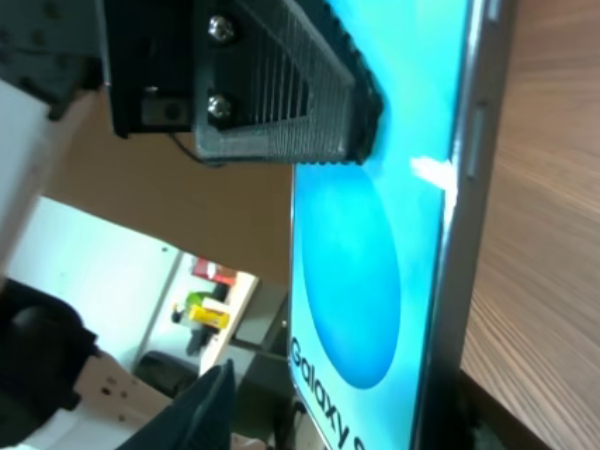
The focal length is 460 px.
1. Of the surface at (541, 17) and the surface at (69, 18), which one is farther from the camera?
The surface at (541, 17)
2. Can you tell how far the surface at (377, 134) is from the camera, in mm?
83 millimetres
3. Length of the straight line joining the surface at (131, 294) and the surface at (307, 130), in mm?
3030 millimetres
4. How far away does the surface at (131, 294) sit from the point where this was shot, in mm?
2905 millimetres
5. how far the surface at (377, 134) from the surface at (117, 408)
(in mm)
347 millimetres
